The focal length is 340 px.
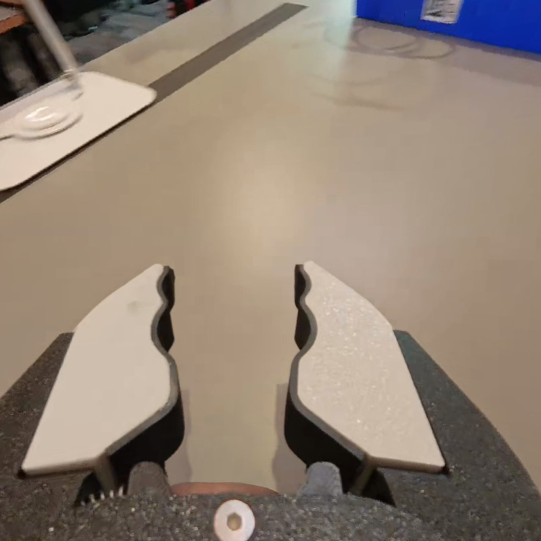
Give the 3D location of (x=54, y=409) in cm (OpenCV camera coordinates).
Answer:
(-4.5, 2.9, 6.5)

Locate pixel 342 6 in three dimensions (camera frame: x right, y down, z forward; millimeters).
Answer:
(108, -414, 583)

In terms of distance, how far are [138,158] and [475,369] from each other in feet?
1.101

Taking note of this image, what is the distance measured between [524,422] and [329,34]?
20.77 inches

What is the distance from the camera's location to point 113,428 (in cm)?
6.2

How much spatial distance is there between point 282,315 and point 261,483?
0.099 m

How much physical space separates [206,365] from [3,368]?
13.6 cm

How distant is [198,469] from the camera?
0.549 ft

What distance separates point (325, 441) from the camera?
0.217 ft

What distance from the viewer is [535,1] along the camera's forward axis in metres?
0.416

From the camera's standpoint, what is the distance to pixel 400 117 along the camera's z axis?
37.1 cm

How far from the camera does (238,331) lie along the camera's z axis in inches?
8.61

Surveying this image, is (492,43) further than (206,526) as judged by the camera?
Yes

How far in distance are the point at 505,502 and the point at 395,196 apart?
0.873 feet

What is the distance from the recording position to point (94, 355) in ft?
0.259

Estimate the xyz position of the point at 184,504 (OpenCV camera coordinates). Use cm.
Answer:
(-1.3, 3.6, 4.8)

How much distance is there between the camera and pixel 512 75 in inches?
16.26

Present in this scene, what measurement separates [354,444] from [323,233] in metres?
0.217

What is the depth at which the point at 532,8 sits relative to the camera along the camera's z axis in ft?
1.381
